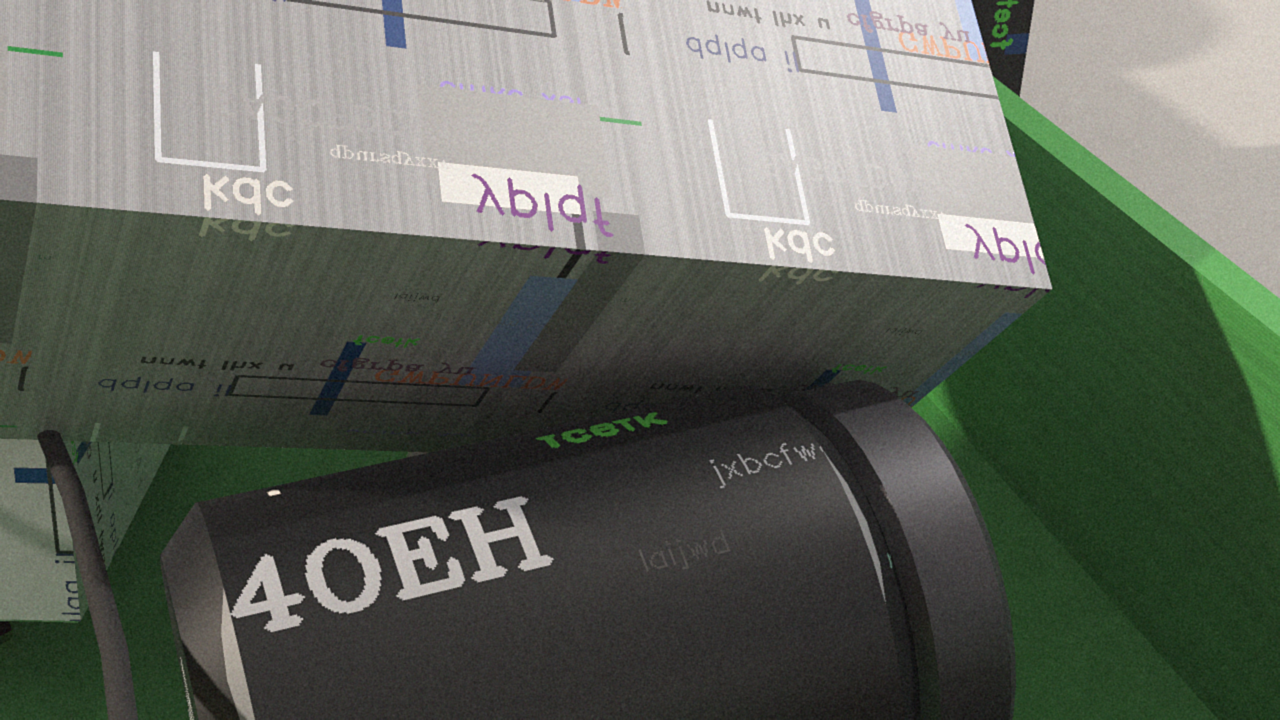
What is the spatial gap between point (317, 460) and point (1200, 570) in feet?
0.557

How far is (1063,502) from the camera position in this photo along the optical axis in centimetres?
32.0

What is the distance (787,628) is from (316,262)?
0.249 feet

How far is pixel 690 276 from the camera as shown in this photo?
232 mm

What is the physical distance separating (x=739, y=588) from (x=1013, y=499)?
13.3cm

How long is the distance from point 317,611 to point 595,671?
0.114 ft

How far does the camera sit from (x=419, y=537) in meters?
0.215

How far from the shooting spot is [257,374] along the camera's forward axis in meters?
0.240

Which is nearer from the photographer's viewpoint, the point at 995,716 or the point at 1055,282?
the point at 995,716

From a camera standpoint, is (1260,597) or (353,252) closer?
(353,252)

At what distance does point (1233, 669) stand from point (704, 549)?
4.41 inches

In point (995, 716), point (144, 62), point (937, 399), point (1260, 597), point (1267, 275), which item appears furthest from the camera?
point (1267, 275)

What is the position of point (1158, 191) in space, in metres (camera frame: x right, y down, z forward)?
(0.137, -0.044, 0.448)

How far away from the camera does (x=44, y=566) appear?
0.263 metres

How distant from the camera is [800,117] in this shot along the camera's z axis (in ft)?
0.812

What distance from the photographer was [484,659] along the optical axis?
0.207 metres

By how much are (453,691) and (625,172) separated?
7.3cm

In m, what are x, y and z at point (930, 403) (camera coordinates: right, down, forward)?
(0.062, 0.009, 0.362)

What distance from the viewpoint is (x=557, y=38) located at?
0.776ft

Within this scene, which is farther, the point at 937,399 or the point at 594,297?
the point at 937,399

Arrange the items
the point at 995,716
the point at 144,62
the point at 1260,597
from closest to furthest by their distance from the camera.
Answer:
the point at 144,62
the point at 995,716
the point at 1260,597

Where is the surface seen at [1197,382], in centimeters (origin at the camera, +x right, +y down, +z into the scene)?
(9.0, 0.4, 27.5)

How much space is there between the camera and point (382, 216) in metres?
0.212
